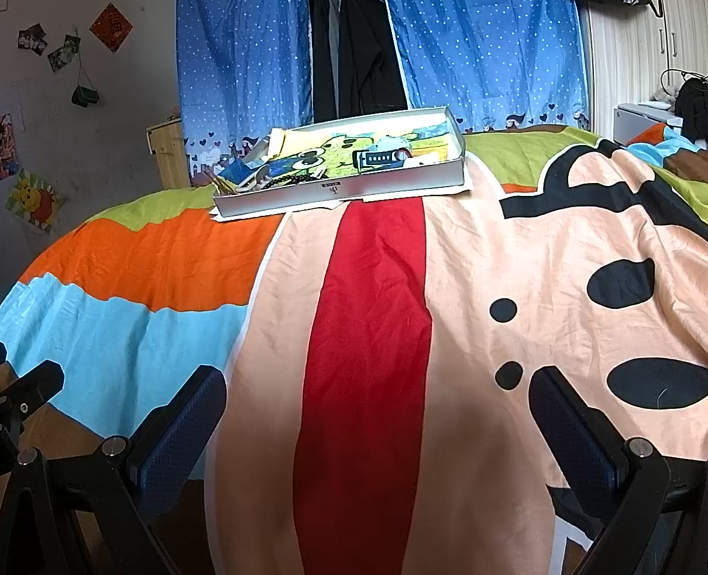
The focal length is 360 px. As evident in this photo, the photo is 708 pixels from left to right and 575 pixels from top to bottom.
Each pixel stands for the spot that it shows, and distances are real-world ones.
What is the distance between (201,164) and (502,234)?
4.714ft

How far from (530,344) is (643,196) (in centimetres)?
28.8

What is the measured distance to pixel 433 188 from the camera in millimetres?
424

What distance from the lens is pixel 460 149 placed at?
0.451 meters

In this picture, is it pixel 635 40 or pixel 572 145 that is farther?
pixel 635 40

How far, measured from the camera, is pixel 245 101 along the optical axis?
126.4 cm

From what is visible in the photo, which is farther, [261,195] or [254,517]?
[261,195]

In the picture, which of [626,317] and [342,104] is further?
[342,104]

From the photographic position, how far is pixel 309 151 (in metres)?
0.613

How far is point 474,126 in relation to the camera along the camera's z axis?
115.8cm

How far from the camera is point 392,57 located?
1111 mm

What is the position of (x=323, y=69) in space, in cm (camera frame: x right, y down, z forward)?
(-12.5, -80.8, 116.1)

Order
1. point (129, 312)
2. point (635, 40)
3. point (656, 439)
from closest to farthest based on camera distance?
1. point (656, 439)
2. point (129, 312)
3. point (635, 40)

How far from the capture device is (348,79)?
3.797 feet

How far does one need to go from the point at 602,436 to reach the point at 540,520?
0.169m

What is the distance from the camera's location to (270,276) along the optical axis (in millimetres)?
409

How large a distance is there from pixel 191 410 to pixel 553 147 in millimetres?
586

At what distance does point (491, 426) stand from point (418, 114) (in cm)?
53.6

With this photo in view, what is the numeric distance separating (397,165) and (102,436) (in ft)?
1.531

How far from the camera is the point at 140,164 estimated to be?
2.276 metres

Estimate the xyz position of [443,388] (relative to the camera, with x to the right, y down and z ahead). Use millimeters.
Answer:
(70, 81, 270)

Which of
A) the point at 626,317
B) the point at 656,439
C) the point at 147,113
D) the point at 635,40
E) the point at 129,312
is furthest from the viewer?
the point at 147,113

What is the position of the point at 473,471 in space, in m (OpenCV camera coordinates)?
(0.081, 0.129, 0.217)
